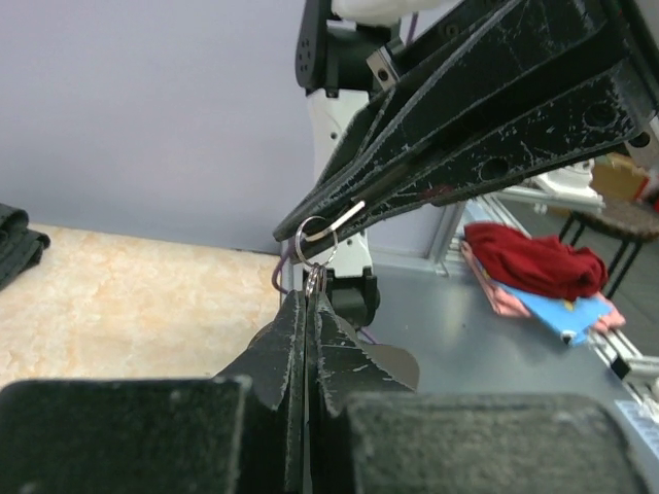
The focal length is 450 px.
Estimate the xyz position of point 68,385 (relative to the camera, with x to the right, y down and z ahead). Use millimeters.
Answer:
(-20, 11, 34)

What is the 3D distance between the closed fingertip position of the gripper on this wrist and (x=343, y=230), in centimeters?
3.3

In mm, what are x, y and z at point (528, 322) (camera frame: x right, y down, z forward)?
(334, 127, 762)

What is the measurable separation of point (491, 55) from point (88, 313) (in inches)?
22.94

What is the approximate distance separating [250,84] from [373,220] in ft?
1.952

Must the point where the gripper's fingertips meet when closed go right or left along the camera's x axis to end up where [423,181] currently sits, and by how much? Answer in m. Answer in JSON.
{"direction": "right", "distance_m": 0.040}

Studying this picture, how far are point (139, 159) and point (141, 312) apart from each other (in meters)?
0.283

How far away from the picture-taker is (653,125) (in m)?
0.145

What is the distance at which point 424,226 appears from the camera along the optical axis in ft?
2.786

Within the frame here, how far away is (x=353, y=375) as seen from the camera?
0.270ft

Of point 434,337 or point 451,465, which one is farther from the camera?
point 434,337

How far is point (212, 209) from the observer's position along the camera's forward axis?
789 millimetres

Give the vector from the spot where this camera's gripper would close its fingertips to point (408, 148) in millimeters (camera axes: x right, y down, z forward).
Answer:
(35, -54, 7)

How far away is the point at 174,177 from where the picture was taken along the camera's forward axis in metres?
0.753

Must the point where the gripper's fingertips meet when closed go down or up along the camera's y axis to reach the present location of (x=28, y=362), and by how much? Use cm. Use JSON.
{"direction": "down", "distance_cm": 11.2}

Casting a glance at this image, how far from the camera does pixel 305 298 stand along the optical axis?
13.9 cm

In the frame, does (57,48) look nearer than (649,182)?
Yes

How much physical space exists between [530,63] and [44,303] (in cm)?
62.5

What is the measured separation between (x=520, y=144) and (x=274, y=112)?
2.019 feet

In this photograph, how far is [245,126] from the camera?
72.2 centimetres

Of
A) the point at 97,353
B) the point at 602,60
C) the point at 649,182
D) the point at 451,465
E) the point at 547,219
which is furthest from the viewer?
the point at 649,182

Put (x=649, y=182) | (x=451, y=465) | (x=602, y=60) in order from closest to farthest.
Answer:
(x=451, y=465), (x=602, y=60), (x=649, y=182)

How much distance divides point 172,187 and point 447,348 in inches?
20.55

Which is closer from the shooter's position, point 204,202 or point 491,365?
point 491,365

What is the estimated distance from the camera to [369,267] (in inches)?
19.32

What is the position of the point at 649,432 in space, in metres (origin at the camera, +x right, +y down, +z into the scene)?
(0.419, 0.244, 0.599)

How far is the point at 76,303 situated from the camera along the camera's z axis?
577 millimetres
